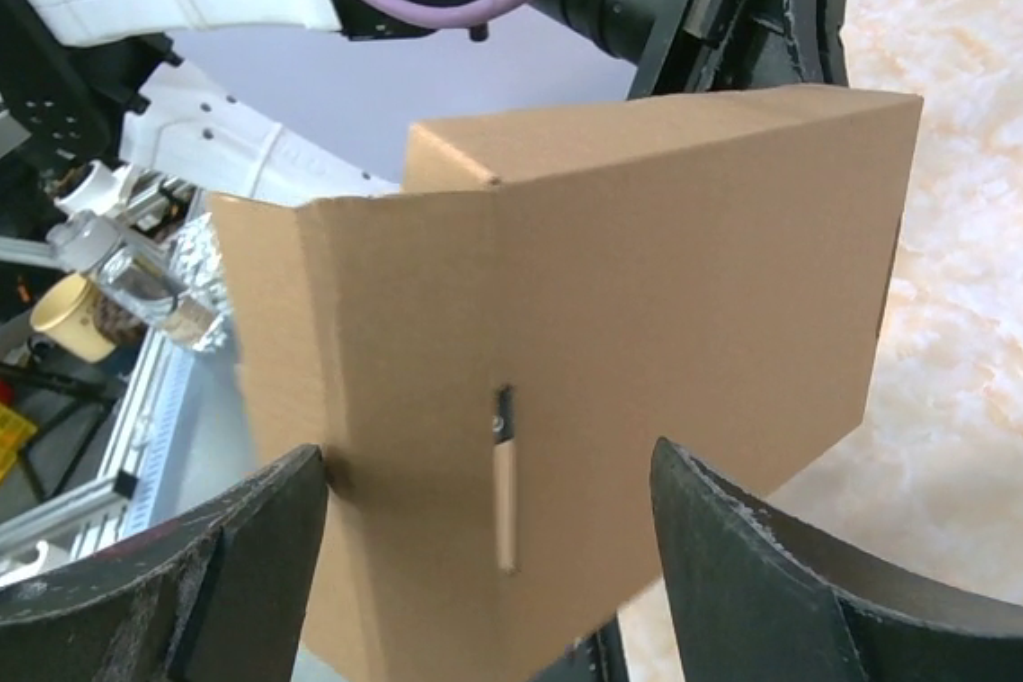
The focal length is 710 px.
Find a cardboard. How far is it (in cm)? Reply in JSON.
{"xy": [660, 267], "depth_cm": 15.5}
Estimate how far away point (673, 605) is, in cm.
13.1
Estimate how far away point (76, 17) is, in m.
0.374
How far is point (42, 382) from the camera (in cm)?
279.7
